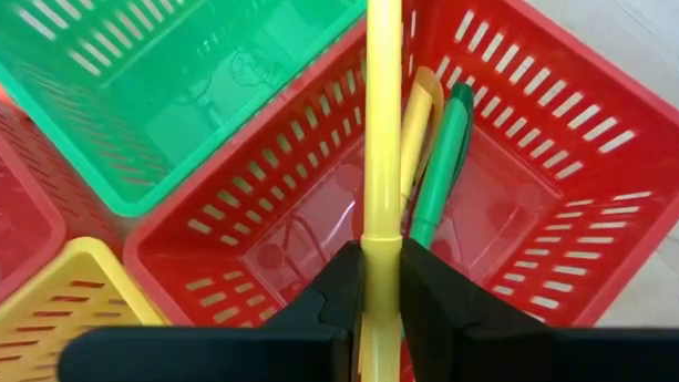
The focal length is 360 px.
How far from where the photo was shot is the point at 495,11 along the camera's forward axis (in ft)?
0.412

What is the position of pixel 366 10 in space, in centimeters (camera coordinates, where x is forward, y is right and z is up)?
(12.5, 0.9, 6.2)

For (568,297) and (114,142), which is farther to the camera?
(114,142)

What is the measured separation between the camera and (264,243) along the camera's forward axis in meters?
0.164

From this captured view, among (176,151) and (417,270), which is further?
(176,151)

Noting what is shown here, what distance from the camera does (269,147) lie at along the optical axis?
0.127 m

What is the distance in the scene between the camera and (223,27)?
7.51 inches

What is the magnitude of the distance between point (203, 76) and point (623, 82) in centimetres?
17.6

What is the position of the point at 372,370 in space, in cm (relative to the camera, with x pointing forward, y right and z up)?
(9.7, 0.9, -4.8)

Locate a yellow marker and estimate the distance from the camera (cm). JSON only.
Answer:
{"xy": [382, 123], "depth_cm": 10.6}

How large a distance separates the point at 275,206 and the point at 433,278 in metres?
0.094

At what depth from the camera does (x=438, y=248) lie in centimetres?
16.1

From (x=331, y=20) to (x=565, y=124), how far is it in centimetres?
12.2

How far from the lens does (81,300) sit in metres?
0.127

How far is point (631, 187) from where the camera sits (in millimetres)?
123

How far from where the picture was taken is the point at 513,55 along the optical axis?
0.442ft

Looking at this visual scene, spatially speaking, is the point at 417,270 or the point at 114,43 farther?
the point at 114,43

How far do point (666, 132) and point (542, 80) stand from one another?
0.135 ft

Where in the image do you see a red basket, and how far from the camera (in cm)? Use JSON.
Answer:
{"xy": [539, 202], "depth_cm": 16.1}
